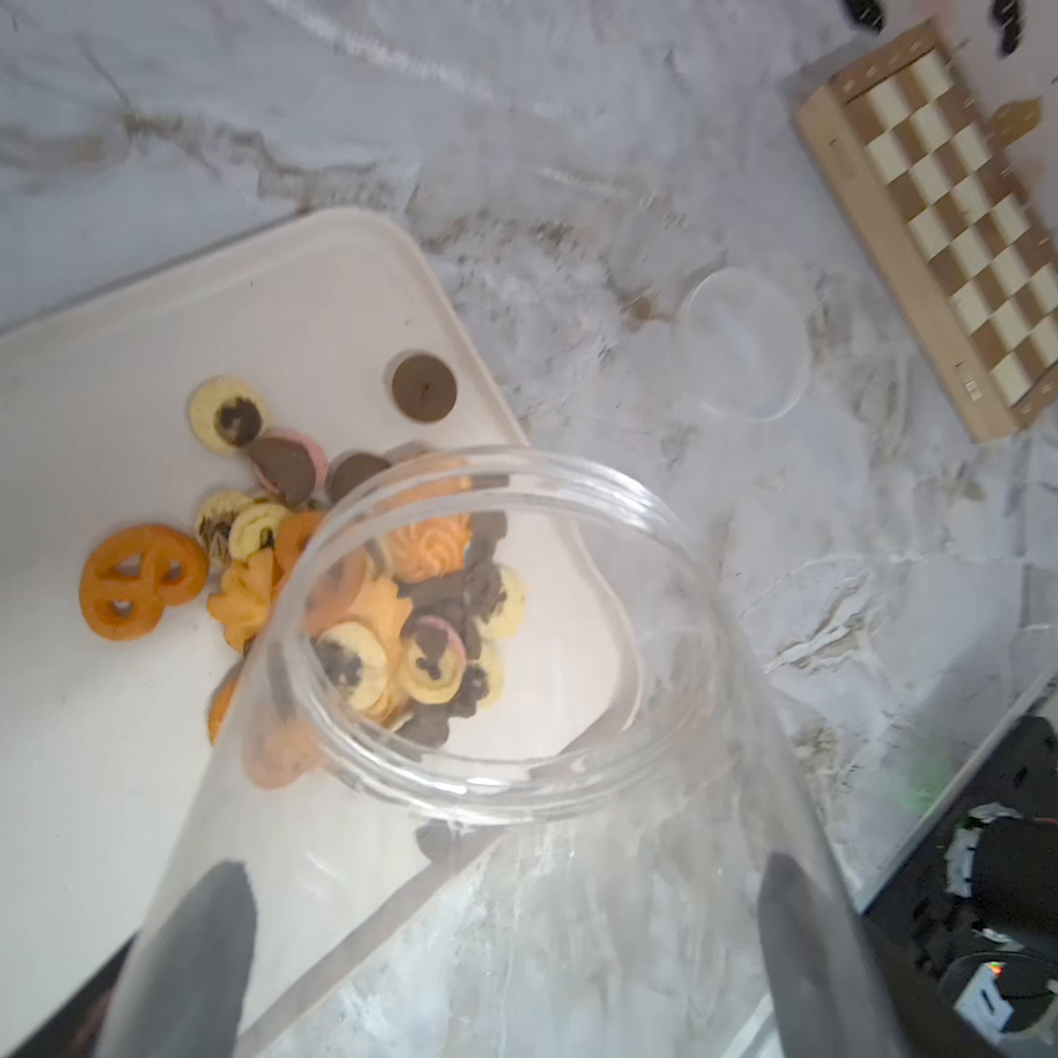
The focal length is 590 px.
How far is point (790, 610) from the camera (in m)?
0.340
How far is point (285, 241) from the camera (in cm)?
26.7
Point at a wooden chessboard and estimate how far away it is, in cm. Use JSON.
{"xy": [946, 230], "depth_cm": 37.2}
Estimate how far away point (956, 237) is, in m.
0.373
